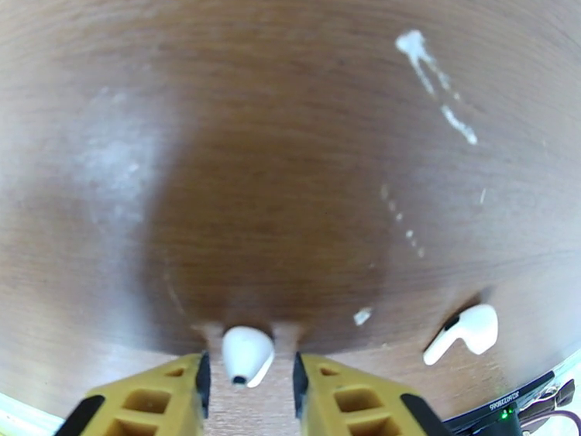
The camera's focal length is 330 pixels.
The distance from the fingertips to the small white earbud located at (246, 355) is 14 millimetres.
